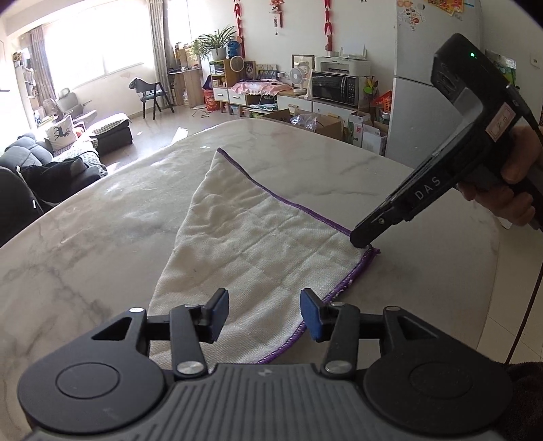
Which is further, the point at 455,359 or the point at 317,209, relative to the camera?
the point at 317,209

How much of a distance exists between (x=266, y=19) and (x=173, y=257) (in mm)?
3132

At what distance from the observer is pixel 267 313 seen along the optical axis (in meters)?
0.183

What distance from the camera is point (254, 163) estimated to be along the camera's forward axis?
14.73 inches

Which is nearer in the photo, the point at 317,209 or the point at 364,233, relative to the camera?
the point at 364,233

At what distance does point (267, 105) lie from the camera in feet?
8.322

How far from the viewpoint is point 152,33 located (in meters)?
3.112

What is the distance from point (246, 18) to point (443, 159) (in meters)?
3.427

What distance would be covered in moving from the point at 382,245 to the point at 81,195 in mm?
472

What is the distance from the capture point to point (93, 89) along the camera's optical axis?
309.5 cm

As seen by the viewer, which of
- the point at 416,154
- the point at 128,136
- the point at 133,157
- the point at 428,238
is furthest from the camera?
the point at 128,136

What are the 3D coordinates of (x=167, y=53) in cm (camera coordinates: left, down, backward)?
(182.4, -338.6, -358.2)

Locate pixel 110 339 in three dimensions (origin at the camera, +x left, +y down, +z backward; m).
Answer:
(0.053, 0.036, -0.069)

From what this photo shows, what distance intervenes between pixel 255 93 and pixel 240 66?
25.55 inches

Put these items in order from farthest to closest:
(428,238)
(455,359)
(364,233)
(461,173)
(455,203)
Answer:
(455,203), (428,238), (364,233), (461,173), (455,359)

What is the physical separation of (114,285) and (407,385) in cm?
25.0

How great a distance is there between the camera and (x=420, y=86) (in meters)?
1.086

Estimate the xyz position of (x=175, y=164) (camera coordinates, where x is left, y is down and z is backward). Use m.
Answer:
(0.153, -0.119, -0.400)

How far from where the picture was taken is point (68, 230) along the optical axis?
0.292 m

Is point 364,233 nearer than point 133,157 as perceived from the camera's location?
Yes

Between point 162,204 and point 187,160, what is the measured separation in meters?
0.127

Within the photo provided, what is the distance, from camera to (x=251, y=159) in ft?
1.264

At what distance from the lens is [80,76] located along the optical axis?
111.38 inches
